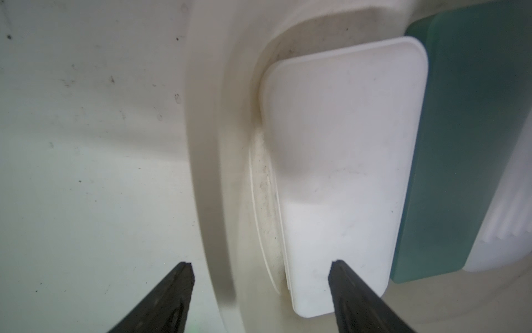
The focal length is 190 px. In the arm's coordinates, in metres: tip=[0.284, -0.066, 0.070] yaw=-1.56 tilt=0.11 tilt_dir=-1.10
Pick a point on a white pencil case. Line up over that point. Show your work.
White pencil case: pixel (345, 159)
Where the gripper would land: (256, 197)
Gap right in the image ≈ 0.053 m
Gap up in the image ≈ 0.041 m
Image right, in the arm's axes = (cos(yaw), sin(yaw)) = (cos(-1.56), sin(-1.56)) = (0.011, -1.000)
Image up, in the arm's axes = (-sin(yaw), cos(yaw)) = (1.000, 0.011)
Move = gap right · image right + gap up · image up = 0.053 · (0.011, -1.000) + 0.041 · (1.000, 0.011) = (0.042, -0.053) m
Target = tip + move = (0.284, -0.066) + (0.042, -0.053) = (0.326, -0.119) m
Length of the move = √(0.042² + (-0.053)²) = 0.068 m
Lined up already (within 0.02 m)? 0.068 ≥ 0.02, so no
